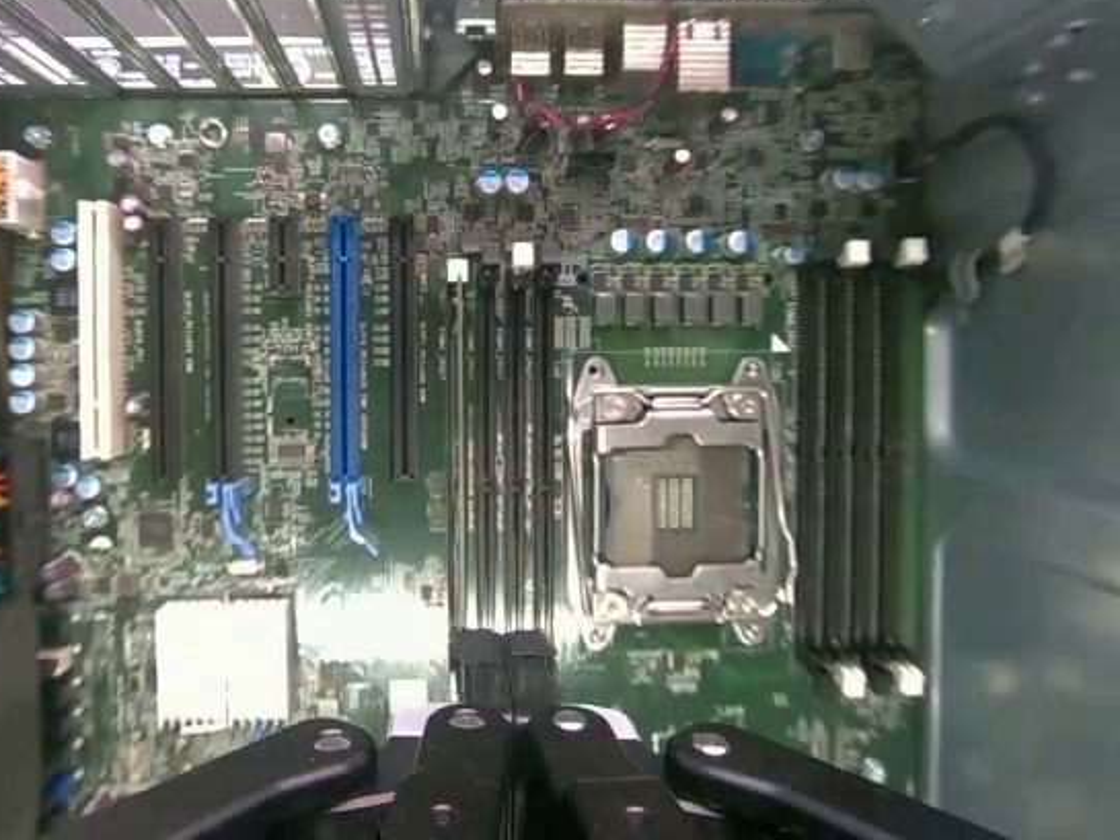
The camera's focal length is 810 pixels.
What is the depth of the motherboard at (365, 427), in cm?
28.5
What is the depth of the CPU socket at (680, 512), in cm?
28.7
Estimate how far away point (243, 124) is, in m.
0.280
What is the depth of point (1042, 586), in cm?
23.6
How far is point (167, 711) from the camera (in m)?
0.275
